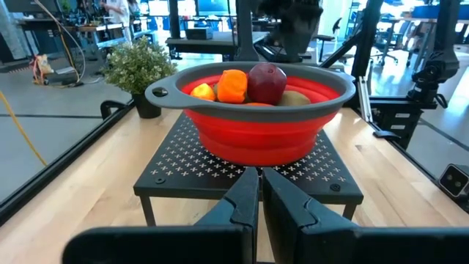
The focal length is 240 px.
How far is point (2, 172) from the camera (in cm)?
186.3
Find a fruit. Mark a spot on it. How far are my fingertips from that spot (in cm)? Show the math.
Where the fingertips would meet: pixel (258, 175), depth ~ 11.0 cm
Fruit: pixel (267, 77), depth ~ 26.7 cm
Ahead = object depth - fingertip depth = 26.7 - 11.0 = 15.7 cm
Right of the fingertips ~ 2.5 cm
Down from the fingertips ~ -8.3 cm
Straight-line distance = sqrt(ahead**2 + right**2 + down**2) = sqrt(15.7**2 + 2.5**2 + (-8.3)**2) = 17.9 cm
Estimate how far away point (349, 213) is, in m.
0.233
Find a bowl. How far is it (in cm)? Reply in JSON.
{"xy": [254, 136], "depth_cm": 21.2}
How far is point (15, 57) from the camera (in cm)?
402.6
